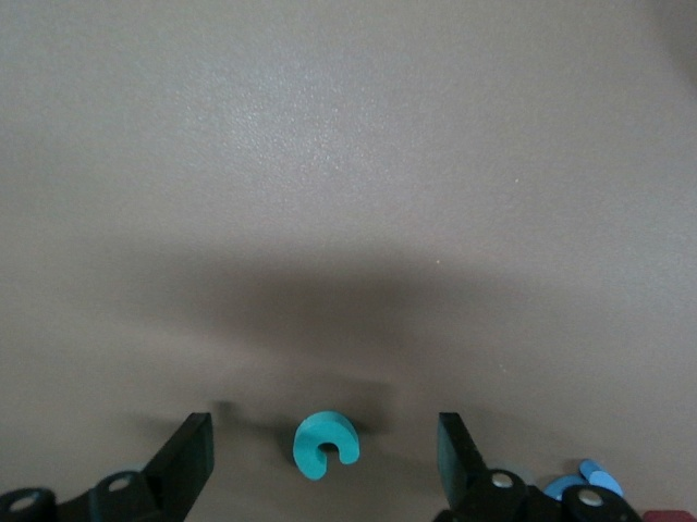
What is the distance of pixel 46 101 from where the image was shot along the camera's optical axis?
14.6 cm

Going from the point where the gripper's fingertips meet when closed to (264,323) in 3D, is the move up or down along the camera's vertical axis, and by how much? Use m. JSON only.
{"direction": "up", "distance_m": 0.040}

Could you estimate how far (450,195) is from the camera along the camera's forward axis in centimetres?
15.7

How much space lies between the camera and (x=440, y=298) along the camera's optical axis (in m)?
0.16

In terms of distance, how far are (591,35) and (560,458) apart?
16.5 centimetres

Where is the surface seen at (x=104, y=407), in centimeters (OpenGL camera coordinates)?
(-9.6, -5.5, -16.2)

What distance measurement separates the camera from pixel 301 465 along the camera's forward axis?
0.16 meters

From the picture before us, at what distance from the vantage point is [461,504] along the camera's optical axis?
0.309 feet

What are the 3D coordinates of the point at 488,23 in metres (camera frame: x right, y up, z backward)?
(0.049, 0.087, -0.150)

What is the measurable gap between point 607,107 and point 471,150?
0.175 feet

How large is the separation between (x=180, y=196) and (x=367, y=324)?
0.276 feet

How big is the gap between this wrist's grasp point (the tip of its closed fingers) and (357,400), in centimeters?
1.6

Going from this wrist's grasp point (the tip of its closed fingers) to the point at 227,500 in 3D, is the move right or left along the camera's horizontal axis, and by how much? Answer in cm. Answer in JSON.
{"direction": "left", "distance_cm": 4.0}

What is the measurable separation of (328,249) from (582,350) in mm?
109

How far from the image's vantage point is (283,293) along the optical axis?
0.523ft

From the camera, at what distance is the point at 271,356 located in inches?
6.39

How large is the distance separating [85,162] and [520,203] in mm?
160

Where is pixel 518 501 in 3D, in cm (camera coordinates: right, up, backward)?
(3.9, -5.6, -9.8)

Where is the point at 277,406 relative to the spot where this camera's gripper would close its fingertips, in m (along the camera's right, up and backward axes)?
(-0.019, 0.007, -0.001)

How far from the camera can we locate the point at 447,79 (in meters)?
0.15

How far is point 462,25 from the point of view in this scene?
0.490 feet

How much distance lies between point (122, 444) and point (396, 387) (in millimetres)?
110
